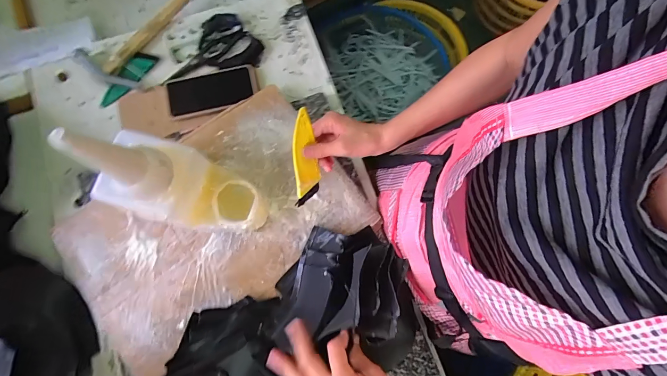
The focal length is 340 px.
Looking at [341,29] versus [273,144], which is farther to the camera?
[341,29]

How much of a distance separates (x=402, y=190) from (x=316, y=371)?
0.258m

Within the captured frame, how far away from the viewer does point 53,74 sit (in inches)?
25.33

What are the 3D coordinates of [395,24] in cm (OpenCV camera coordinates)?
(24.8, -65.0, 134.3)

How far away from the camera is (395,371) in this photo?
51.7 cm

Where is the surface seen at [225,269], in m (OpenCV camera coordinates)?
(-0.173, 0.131, 0.541)

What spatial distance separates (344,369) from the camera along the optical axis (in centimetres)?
37.6

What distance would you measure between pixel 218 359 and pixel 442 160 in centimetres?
39.7

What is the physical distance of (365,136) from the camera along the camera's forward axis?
1.545ft

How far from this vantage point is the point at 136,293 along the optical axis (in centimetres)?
53.0

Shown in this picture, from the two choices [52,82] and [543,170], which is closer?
[543,170]

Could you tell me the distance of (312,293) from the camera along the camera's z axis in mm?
514

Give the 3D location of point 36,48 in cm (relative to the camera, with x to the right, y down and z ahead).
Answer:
(-57.8, -27.1, 65.8)

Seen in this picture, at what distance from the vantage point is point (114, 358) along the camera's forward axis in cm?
52.7

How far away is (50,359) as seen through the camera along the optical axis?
1.632ft

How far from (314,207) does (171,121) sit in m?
0.308

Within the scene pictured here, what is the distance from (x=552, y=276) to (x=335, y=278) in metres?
0.332

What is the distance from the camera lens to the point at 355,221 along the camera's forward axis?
0.558m

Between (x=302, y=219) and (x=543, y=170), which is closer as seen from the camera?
(x=543, y=170)

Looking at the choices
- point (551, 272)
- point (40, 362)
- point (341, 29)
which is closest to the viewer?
point (551, 272)

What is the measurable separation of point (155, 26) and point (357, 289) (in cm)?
62.7

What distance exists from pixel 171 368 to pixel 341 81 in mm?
1089

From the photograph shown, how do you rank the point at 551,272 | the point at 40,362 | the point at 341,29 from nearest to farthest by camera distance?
the point at 551,272
the point at 40,362
the point at 341,29
